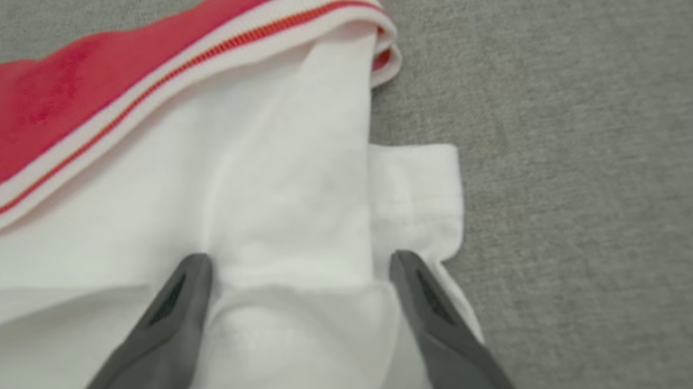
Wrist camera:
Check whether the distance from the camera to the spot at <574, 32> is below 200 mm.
Yes

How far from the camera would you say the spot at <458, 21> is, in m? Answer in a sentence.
The camera is separated from the spot at <458, 21> by 0.135 m.

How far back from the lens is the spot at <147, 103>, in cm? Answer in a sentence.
From where the picture was taken, the spot at <147, 103> is about 10.6 cm away.

